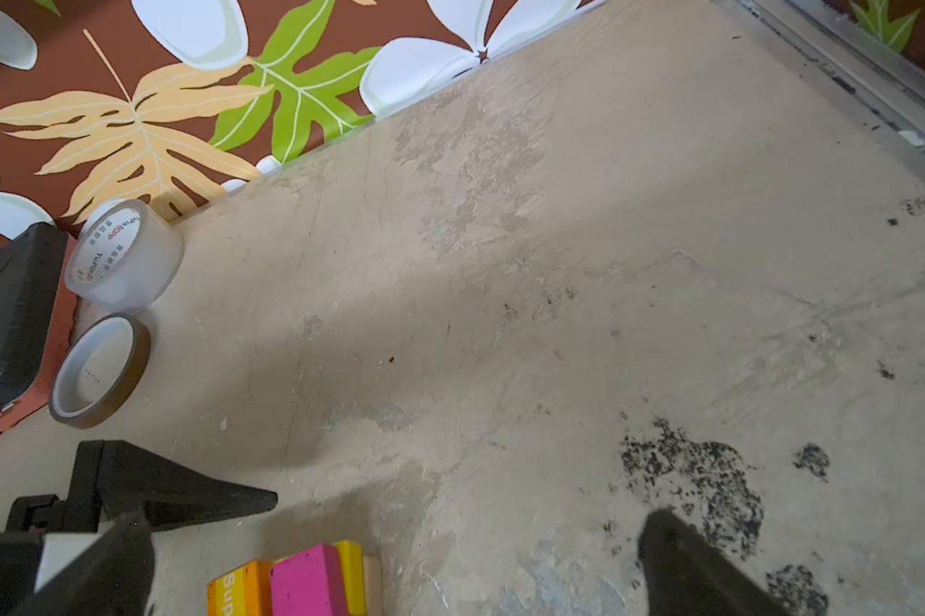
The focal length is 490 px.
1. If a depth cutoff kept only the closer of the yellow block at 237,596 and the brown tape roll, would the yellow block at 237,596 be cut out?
no
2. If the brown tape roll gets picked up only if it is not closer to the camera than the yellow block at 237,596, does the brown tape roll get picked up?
yes
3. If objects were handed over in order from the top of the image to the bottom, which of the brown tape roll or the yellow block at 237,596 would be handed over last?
the yellow block
